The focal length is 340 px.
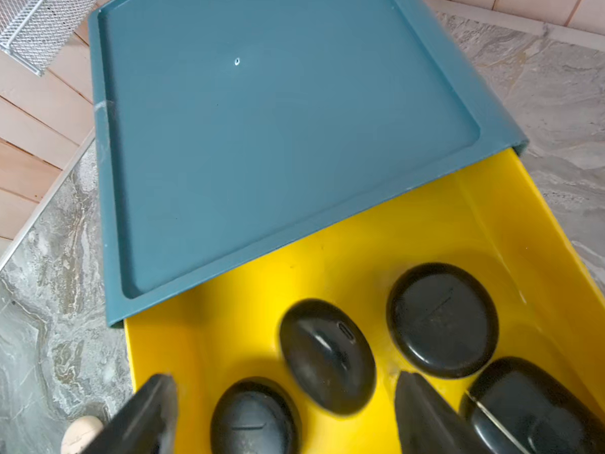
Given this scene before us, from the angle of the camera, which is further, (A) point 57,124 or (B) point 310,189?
(A) point 57,124

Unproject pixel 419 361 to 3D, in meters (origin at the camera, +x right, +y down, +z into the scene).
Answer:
(0.052, 0.056, 0.161)

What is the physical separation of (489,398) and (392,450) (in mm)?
53

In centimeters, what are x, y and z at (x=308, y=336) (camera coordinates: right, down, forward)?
(0.2, 5.0, 17.4)

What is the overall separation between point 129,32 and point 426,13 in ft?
0.591

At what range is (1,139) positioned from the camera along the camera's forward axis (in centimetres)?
45.7

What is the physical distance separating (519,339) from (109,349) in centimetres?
42.2

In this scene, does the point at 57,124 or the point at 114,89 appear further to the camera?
the point at 57,124

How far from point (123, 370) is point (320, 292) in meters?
0.321

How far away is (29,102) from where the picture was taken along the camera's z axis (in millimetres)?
463

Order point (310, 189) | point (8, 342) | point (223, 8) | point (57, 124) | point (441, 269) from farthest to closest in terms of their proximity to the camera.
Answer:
point (57, 124)
point (8, 342)
point (223, 8)
point (441, 269)
point (310, 189)

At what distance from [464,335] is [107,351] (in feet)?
1.342

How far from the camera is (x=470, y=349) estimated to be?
0.157 m

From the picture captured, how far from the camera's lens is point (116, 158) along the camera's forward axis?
17.7 cm

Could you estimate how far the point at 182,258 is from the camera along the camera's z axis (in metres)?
0.151

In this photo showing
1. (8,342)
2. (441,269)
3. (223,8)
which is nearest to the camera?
(441,269)

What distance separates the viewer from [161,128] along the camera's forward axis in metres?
0.177

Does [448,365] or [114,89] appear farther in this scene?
[114,89]

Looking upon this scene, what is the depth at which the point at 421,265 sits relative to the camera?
6.80 inches

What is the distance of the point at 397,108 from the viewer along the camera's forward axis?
0.143 m

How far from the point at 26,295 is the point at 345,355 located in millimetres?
505

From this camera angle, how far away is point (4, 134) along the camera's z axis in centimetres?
45.8

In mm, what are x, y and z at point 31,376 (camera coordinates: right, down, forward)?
(-342, 174, 429)
